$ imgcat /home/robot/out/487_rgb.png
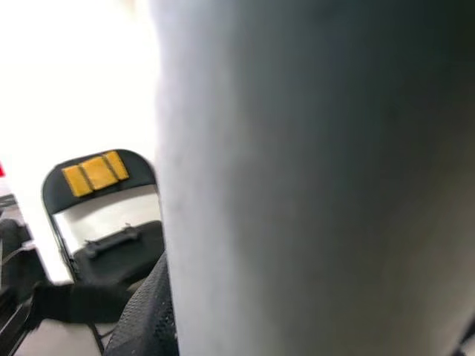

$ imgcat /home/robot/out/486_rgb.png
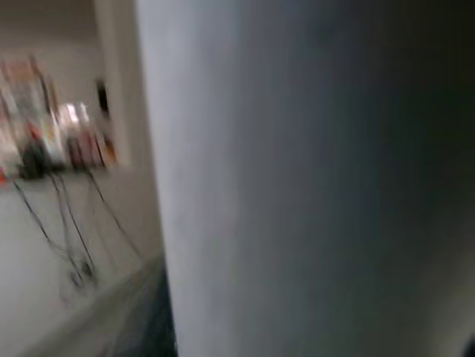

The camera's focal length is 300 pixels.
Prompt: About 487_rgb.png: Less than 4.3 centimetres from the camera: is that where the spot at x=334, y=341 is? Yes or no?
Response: No

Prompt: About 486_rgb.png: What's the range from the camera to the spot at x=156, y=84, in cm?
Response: 5 centimetres

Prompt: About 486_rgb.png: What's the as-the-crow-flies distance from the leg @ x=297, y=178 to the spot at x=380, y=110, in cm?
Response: 2 centimetres

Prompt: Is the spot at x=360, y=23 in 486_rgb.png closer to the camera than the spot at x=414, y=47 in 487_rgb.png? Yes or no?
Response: Yes

